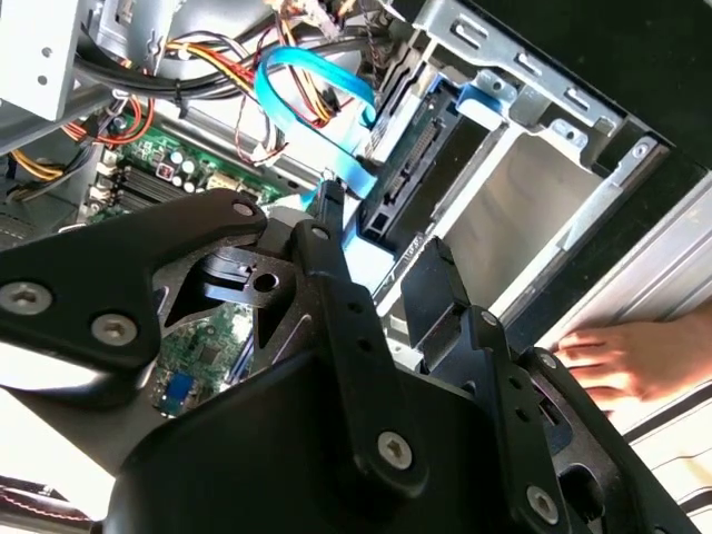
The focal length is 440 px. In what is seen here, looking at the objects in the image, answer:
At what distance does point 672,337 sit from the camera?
40.6 cm

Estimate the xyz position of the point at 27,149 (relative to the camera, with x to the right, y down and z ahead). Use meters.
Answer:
(-0.239, -0.084, 0.318)

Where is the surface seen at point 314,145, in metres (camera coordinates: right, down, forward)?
(-0.013, -0.040, 0.146)

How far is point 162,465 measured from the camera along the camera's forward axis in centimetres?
5.5

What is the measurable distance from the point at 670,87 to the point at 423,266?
99 millimetres

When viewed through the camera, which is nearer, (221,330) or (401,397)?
(401,397)

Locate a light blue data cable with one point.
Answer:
(320, 60)

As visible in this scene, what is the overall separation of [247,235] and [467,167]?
10.8 cm

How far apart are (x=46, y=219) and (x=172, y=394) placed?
0.200 m

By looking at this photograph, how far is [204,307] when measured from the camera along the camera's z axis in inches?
4.28

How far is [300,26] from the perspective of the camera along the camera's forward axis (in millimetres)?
221

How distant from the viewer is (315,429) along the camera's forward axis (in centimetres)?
7.0

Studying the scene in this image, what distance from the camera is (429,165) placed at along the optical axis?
0.178 meters

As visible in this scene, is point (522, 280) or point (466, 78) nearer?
point (466, 78)

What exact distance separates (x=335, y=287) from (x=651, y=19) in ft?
0.424

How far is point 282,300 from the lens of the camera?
0.116m

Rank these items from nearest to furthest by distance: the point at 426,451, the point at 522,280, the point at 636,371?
the point at 426,451 < the point at 522,280 < the point at 636,371

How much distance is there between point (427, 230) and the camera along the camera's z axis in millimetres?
193
